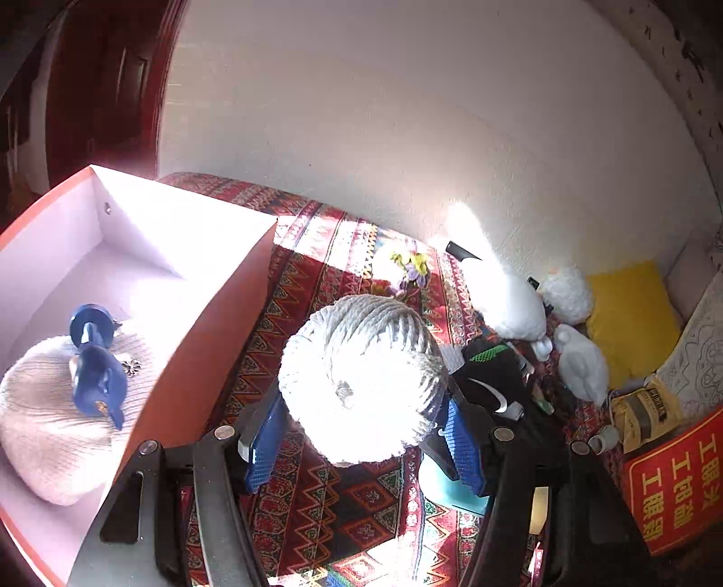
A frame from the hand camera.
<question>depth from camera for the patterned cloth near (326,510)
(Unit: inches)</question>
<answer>7.8 inches</answer>
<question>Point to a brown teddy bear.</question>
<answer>brown teddy bear not found</answer>
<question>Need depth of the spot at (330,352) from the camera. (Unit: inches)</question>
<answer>3.7 inches</answer>
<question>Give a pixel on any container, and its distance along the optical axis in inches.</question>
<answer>(225,289), 7.1 inches</answer>
